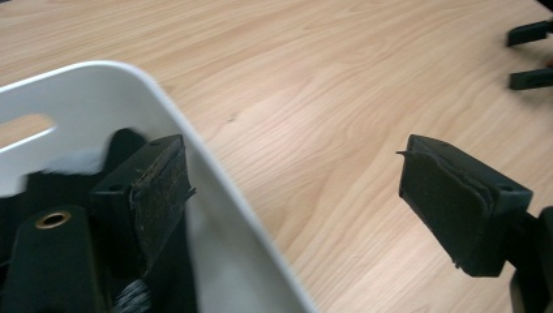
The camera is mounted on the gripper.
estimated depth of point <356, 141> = 28.4 cm
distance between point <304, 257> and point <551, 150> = 31.4 cm
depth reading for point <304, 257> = 23.0 cm
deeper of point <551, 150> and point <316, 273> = point <551, 150>
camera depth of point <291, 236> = 23.5 cm
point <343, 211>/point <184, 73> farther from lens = point <184, 73>
